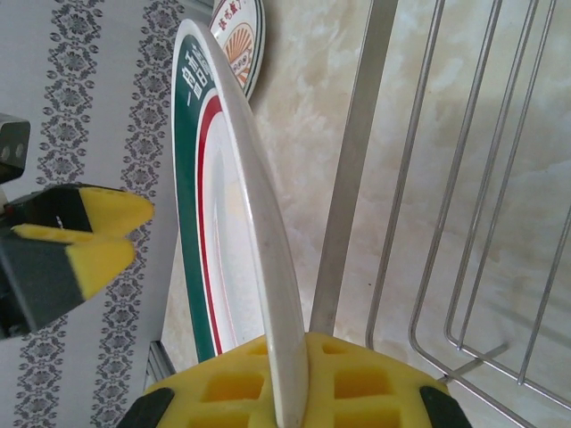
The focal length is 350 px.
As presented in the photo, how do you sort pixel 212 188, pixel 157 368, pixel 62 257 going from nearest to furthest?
pixel 212 188, pixel 62 257, pixel 157 368

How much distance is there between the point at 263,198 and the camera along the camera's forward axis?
0.214 ft

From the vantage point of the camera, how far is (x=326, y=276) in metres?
0.158

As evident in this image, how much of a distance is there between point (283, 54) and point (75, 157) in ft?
1.426

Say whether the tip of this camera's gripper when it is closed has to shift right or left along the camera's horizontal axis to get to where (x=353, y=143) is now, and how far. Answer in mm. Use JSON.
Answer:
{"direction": "right", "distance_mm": 29}

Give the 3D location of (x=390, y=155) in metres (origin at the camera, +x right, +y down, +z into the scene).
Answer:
(0.081, -0.048, 0.272)

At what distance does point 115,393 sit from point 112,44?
71.0 cm

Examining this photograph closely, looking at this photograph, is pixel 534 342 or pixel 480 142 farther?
pixel 480 142

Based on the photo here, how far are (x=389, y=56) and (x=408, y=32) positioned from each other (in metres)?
0.021

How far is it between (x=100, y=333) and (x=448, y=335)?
70.7cm

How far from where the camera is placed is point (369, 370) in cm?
7.0

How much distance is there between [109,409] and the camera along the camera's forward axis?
2.493 ft

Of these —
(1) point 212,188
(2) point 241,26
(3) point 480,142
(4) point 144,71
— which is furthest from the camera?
(4) point 144,71

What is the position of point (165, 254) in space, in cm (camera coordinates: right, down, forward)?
(-25.5, 7.8, 74.5)

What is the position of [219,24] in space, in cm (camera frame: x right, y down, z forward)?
(-10.5, -30.4, 54.8)

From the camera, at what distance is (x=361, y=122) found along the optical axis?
15.2 centimetres

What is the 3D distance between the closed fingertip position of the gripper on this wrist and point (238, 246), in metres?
0.074

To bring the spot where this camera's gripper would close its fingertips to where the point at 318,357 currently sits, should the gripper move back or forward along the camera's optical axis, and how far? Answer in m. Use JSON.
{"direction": "back", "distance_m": 0.018}

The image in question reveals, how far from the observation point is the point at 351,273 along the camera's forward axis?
29.6 centimetres

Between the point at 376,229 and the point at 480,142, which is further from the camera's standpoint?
the point at 376,229

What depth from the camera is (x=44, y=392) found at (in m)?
0.681

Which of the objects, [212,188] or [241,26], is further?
[241,26]

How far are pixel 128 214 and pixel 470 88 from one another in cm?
28.7

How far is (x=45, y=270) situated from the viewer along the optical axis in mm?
194

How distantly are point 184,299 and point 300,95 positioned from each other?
1.378 feet

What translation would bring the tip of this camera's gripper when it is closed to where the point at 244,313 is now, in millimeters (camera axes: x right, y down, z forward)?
(-20, 10, 74)

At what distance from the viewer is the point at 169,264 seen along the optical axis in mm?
754
